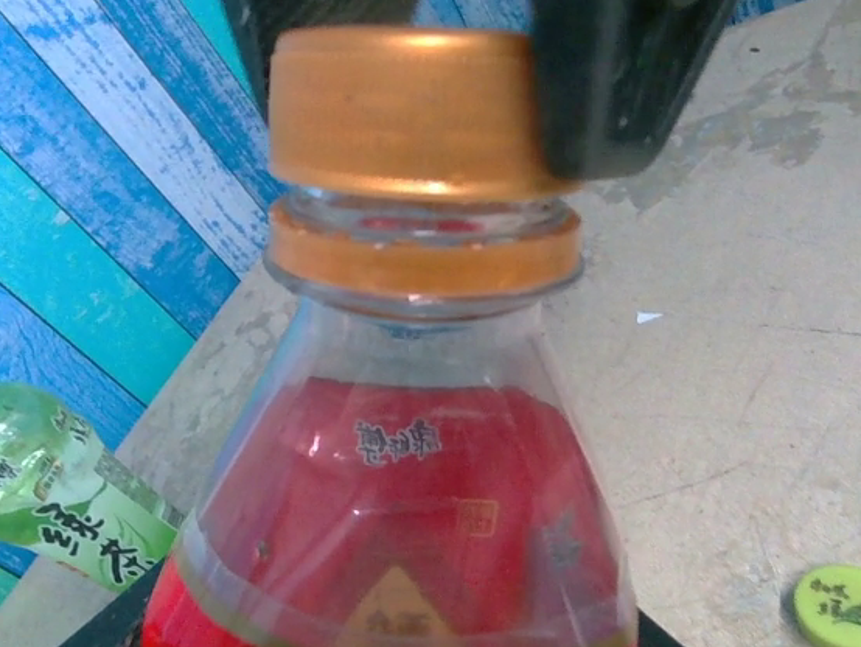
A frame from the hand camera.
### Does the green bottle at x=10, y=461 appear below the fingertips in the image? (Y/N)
N.

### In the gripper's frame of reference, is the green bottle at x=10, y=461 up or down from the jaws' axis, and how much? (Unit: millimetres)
Down by 87 millimetres.

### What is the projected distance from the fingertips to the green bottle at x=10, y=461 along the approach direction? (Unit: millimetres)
About 140 millimetres.

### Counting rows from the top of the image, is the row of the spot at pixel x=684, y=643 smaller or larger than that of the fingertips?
Larger.

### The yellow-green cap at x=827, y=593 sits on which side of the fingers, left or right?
Right.

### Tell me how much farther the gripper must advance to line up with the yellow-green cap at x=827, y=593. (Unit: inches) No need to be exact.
About 3 inches.

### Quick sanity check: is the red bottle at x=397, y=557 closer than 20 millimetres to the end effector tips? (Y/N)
N.

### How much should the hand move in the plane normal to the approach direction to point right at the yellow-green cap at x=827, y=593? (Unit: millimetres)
Right by 154 millimetres, down by 91 millimetres.

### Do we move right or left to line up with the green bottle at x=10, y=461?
Left.

